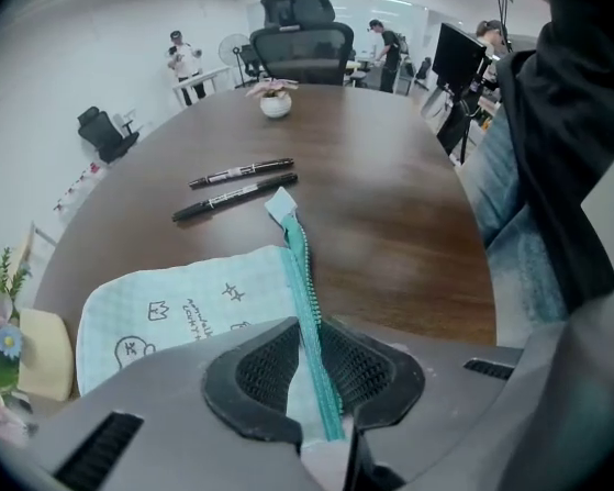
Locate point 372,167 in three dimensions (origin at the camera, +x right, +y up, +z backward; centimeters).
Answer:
(8.8, 10.3, -20.0)

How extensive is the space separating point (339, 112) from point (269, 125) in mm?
149

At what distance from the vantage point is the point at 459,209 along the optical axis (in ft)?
0.56

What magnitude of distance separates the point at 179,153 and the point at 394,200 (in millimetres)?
373

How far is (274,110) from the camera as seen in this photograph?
27.6cm

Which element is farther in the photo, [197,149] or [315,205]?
[197,149]

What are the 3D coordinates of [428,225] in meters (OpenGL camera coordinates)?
(0.135, 0.021, -0.160)

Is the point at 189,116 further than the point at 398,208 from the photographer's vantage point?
Yes

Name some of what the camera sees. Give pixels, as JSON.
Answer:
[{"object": "pouch", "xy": [187, 307]}, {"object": "pens", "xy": [234, 198]}]

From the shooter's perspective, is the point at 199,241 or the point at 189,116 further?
the point at 189,116

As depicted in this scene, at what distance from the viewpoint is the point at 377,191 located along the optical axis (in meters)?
0.18

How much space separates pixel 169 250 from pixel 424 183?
32.2 cm

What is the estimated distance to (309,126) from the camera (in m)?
0.25

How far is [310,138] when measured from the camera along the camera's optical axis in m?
0.23

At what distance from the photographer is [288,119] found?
0.901 feet

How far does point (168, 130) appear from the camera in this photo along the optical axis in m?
0.32

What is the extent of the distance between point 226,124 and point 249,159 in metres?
0.17

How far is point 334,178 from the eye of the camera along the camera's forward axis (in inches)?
7.47
